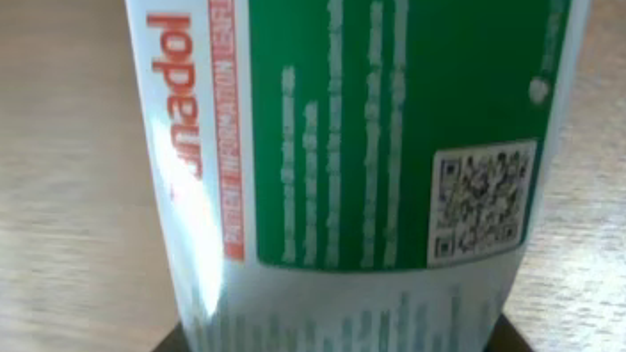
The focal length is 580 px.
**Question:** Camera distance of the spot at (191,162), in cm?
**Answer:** The camera is 6.6 centimetres from the spot at (191,162).

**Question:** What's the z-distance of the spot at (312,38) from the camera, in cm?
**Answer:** That's 5.8 centimetres.

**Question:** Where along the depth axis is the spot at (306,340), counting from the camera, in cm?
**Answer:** About 7.4 centimetres from the camera.

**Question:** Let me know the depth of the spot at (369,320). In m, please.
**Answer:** 0.072 metres or so.

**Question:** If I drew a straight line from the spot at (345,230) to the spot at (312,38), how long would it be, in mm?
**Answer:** Just about 22 millimetres.

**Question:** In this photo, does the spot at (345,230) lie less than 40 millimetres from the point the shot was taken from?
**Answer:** Nope.

